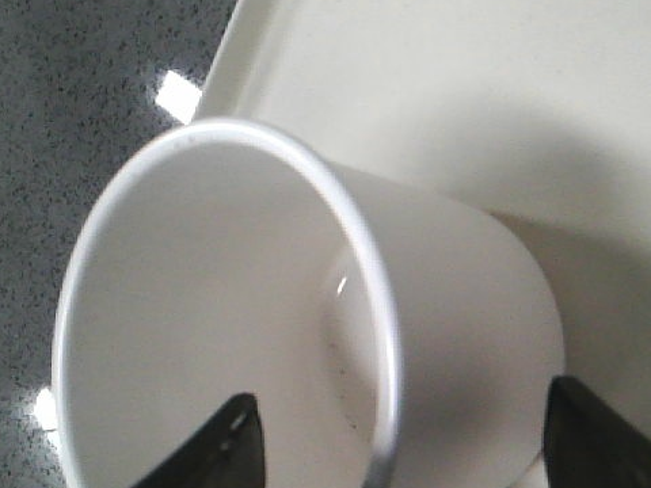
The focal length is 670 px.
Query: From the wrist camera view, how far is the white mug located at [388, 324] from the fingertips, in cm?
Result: 2.6
